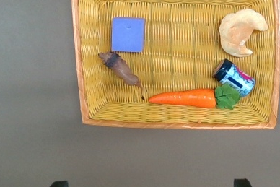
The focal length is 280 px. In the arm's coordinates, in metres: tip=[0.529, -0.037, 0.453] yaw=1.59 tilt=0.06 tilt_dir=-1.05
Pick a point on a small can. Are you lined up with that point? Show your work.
Small can: at (234, 78)
Spot straight below the gripper: (175, 79)
Error right in the picture: about 0.120 m
Error up in the picture: about 0.007 m
Picture right, in the arm's axes = (cos(yaw), sin(yaw)) = (cos(1.59), sin(1.59)) = (-0.019, 1.000)
Picture up, in the arm's axes = (-sin(yaw), cos(yaw)) = (-1.000, -0.019)
Move = error right * picture right + error up * picture up = 0.120 * (-0.019, 1.000) + 0.007 * (-1.000, -0.019) = (-0.009, 0.120) m
Goal = tip + move = (0.529, -0.037) + (-0.009, 0.120) = (0.520, 0.083) m
Length of the move = sqrt((-0.009)^2 + 0.120^2) = 0.120 m
Lined up (within 0.02 m)? 0.120 >= 0.02, so no
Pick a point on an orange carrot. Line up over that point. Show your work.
Orange carrot: at (184, 98)
Spot straight below the gripper: (175, 79)
Error right in the picture: about 0.019 m
Error up in the picture: about -0.037 m
Picture right, in the arm's axes = (cos(yaw), sin(yaw)) = (cos(1.59), sin(1.59)) = (-0.019, 1.000)
Picture up, in the arm's axes = (-sin(yaw), cos(yaw)) = (-1.000, -0.019)
Move = error right * picture right + error up * picture up = 0.019 * (-0.019, 1.000) + (-0.037) * (-1.000, -0.019) = (0.037, 0.020) m
Goal = tip + move = (0.529, -0.037) + (0.037, 0.020) = (0.566, -0.017) m
Length of the move = sqrt(0.037^2 + 0.020^2) = 0.042 m
Already lined up (within 0.02 m)? 0.042 >= 0.02, so no
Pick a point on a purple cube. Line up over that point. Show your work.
Purple cube: at (128, 34)
Spot straight below the gripper: (175, 79)
Error right in the picture: about -0.087 m
Error up in the picture: about 0.097 m
Picture right, in the arm's axes = (cos(yaw), sin(yaw)) = (cos(1.59), sin(1.59)) = (-0.019, 1.000)
Picture up, in the arm's axes = (-sin(yaw), cos(yaw)) = (-1.000, -0.019)
Move = error right * picture right + error up * picture up = -0.087 * (-0.019, 1.000) + 0.097 * (-1.000, -0.019) = (-0.095, -0.089) m
Goal = tip + move = (0.529, -0.037) + (-0.095, -0.089) = (0.434, -0.126) m
Length of the move = sqrt((-0.095)^2 + (-0.089)^2) = 0.130 m
Already lined up (within 0.02 m)? 0.130 >= 0.02, so no
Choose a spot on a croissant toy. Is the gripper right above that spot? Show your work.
Croissant toy: at (242, 29)
Spot straight below the gripper: (175, 79)
Error right in the picture: about 0.132 m
Error up in the picture: about 0.101 m
Picture right, in the arm's axes = (cos(yaw), sin(yaw)) = (cos(1.59), sin(1.59)) = (-0.019, 1.000)
Picture up, in the arm's axes = (-sin(yaw), cos(yaw)) = (-1.000, -0.019)
Move = error right * picture right + error up * picture up = 0.132 * (-0.019, 1.000) + 0.101 * (-1.000, -0.019) = (-0.104, 0.130) m
Goal = tip + move = (0.529, -0.037) + (-0.104, 0.130) = (0.425, 0.093) m
Length of the move = sqrt((-0.104)^2 + 0.130^2) = 0.166 m
Lined up (within 0.02 m)? 0.166 >= 0.02, so no
